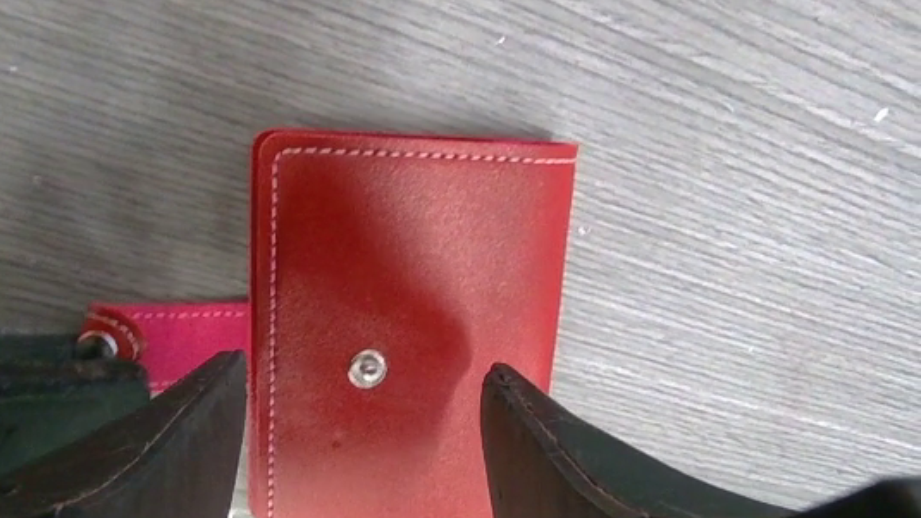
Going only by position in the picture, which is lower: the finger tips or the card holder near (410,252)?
the finger tips

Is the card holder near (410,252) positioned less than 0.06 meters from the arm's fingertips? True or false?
true

